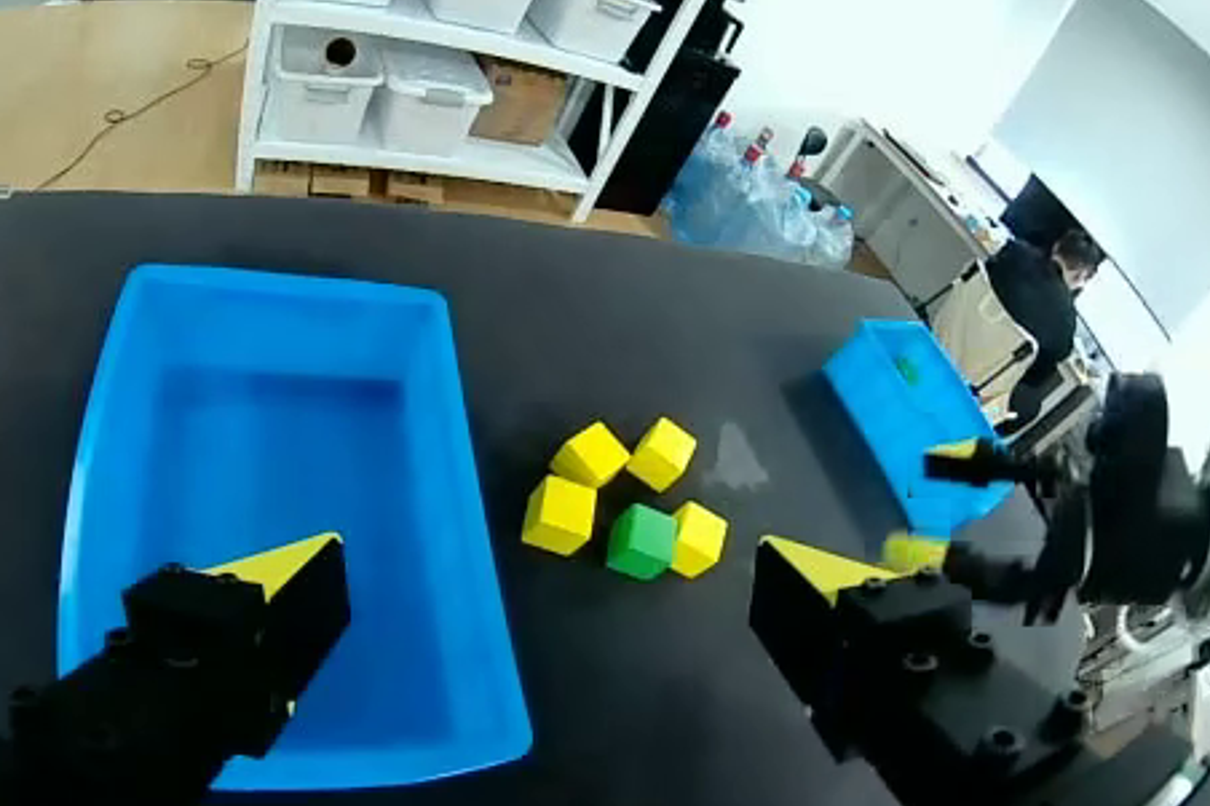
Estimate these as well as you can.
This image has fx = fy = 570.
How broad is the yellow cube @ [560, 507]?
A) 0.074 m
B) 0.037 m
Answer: B) 0.037 m
